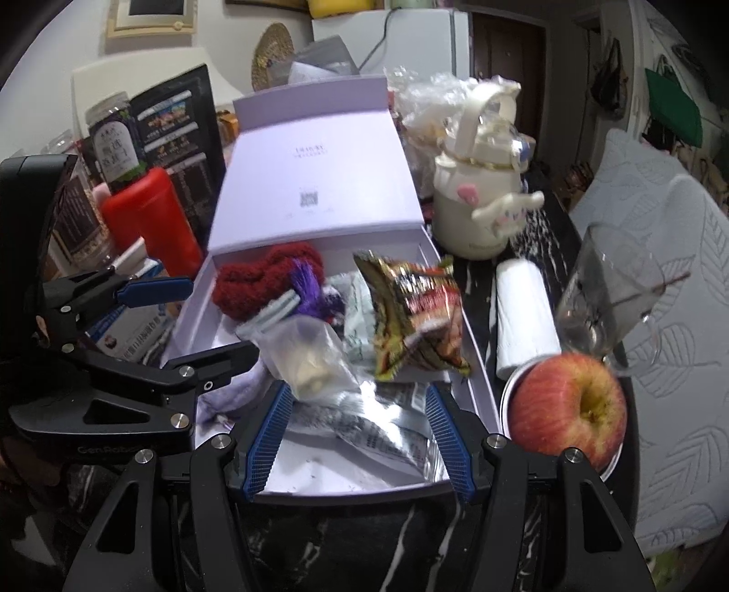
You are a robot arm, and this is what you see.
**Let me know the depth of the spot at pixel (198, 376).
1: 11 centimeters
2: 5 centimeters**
1

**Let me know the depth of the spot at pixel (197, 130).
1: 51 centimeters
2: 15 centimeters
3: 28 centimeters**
3

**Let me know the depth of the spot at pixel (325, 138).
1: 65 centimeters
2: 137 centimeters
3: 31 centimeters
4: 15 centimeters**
3

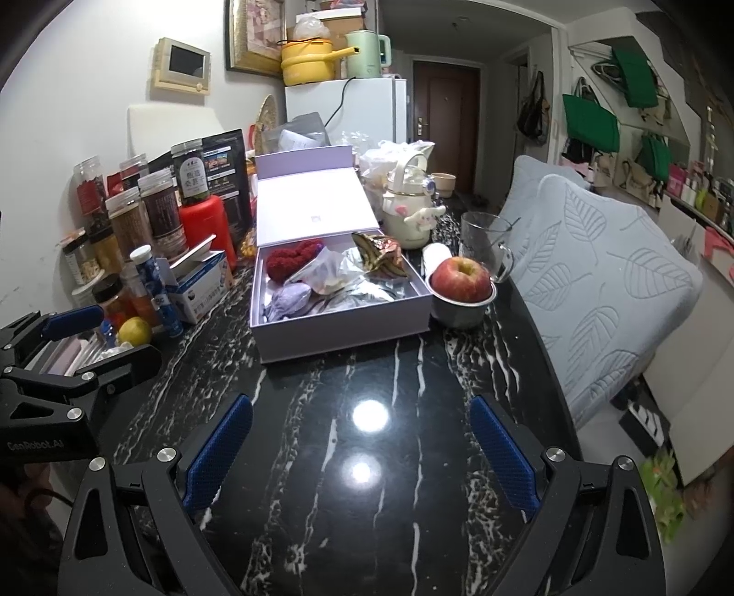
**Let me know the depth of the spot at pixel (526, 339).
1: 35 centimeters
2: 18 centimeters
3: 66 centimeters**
1

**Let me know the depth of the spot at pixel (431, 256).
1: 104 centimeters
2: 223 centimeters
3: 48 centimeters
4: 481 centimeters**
3

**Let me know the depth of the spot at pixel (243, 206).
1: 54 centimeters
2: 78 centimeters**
1

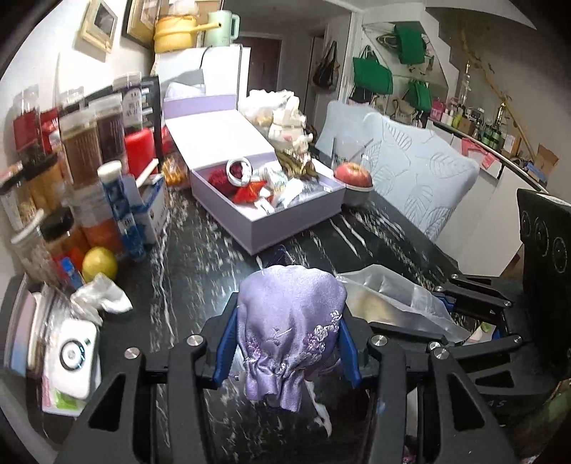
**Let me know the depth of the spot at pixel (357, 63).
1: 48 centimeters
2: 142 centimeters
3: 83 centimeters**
2

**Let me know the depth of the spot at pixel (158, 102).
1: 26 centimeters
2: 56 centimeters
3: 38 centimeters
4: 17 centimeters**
3

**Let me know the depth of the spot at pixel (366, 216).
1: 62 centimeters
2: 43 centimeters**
2

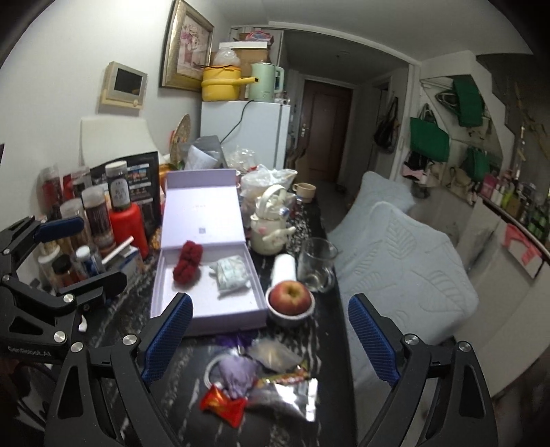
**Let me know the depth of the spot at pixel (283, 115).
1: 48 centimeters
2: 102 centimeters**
2

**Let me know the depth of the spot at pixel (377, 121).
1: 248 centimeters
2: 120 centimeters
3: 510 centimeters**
1

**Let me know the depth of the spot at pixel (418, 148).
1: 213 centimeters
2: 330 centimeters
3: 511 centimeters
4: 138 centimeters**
4

